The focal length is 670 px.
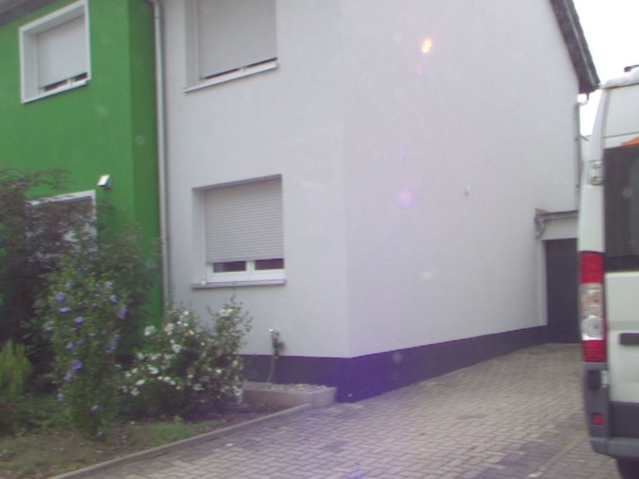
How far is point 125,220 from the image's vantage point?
382 inches

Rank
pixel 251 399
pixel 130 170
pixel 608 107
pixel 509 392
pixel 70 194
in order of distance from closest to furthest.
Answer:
1. pixel 608 107
2. pixel 251 399
3. pixel 509 392
4. pixel 130 170
5. pixel 70 194

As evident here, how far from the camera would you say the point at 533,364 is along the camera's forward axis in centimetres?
1040

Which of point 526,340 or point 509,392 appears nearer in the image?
point 509,392

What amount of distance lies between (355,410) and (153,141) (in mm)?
4845

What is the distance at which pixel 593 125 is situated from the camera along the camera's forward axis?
3724 millimetres

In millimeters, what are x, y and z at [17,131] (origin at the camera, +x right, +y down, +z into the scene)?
(-4821, -1640, 11463)

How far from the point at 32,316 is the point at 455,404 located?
5.41 m

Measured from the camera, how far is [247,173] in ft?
29.5

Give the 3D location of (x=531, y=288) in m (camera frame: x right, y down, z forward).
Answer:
(4.10, 0.90, 12.67)

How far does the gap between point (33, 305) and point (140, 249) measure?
1.73 meters

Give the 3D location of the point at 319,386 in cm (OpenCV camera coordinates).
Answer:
(2, 172, 805)

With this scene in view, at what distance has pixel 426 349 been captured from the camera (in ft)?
30.6

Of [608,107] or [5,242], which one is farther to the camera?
[5,242]

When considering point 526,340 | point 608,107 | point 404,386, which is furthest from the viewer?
point 526,340

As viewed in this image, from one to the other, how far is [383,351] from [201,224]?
10.4 ft

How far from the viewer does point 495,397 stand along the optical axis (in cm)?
778

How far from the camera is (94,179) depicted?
10142 mm

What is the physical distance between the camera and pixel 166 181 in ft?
32.2

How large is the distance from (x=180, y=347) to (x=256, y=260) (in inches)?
91.9

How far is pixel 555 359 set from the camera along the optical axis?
1085 centimetres

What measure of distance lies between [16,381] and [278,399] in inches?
108

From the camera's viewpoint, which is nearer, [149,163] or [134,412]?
[134,412]
